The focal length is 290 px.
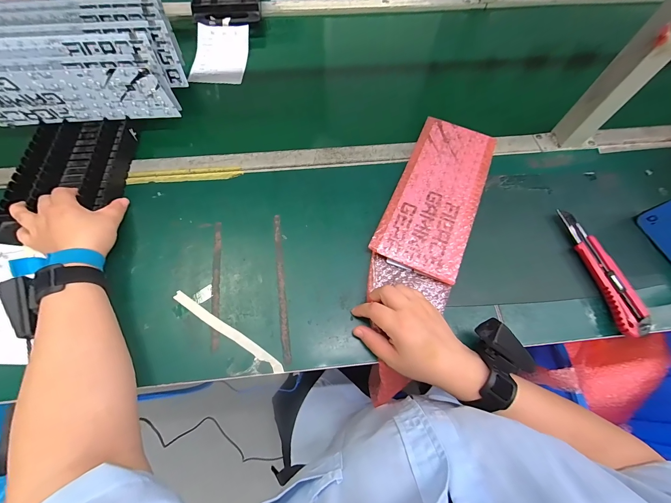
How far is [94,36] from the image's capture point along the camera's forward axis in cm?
41.1

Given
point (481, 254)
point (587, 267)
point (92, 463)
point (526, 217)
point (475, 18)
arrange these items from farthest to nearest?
point (475, 18) > point (481, 254) > point (526, 217) > point (587, 267) > point (92, 463)

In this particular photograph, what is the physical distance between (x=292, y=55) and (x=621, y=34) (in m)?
0.698

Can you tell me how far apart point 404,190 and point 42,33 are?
577 mm

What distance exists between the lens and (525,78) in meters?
0.738

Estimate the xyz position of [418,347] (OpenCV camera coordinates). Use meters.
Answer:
(0.089, 0.103, 0.307)

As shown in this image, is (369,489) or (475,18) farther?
(475,18)

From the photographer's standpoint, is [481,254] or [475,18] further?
[475,18]

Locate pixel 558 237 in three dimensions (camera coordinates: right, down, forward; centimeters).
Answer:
(32.5, -2.0, 42.0)

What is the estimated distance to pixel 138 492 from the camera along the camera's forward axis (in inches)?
8.78

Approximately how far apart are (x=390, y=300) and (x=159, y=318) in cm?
29.0

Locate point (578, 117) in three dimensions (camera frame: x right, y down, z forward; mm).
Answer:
(382, -211, 454)

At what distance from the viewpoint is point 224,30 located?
0.583 meters

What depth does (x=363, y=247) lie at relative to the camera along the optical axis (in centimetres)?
40.7

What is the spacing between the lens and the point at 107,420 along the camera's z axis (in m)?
0.266

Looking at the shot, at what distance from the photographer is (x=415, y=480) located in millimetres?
216

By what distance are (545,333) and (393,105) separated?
1.935 feet

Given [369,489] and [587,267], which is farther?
[587,267]

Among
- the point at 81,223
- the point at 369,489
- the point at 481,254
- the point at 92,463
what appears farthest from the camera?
the point at 481,254

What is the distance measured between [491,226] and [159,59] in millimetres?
620

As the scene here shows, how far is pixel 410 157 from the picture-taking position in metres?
0.466

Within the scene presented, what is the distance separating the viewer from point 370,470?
0.224 m

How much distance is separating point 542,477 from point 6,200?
2.160 ft
